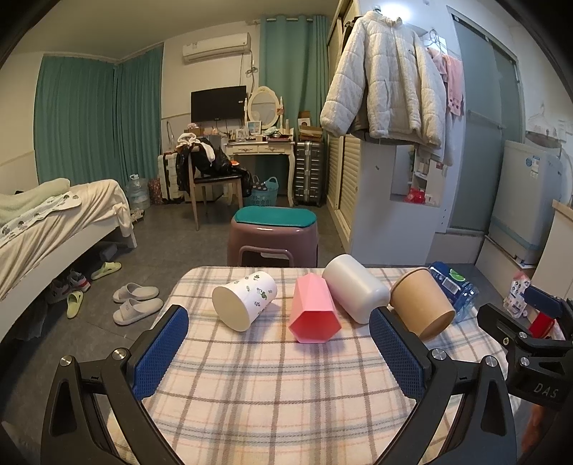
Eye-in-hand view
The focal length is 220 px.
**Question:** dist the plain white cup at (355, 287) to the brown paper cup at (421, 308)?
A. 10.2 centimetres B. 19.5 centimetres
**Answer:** A

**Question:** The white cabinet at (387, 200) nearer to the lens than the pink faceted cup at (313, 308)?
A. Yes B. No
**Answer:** B

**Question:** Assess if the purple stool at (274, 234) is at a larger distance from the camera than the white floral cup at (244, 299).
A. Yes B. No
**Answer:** A

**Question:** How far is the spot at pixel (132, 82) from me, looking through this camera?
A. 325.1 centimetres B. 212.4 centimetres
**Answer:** B

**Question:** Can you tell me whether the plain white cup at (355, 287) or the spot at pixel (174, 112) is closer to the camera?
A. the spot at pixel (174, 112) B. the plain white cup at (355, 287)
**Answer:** B

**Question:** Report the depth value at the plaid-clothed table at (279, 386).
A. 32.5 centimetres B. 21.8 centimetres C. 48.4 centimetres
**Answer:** B

